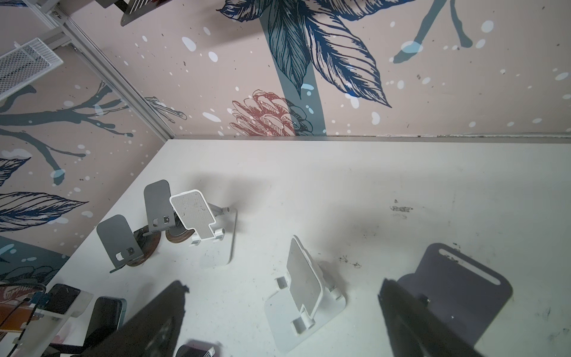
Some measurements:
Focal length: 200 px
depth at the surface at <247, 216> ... 0.424 m.
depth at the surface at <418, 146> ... 0.382 m.
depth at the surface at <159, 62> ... 0.542 m.
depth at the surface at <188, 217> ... 0.359 m.
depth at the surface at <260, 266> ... 0.351 m.
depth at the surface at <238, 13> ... 0.382 m.
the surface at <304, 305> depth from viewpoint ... 0.229 m.
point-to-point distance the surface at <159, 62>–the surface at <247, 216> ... 0.466 m.
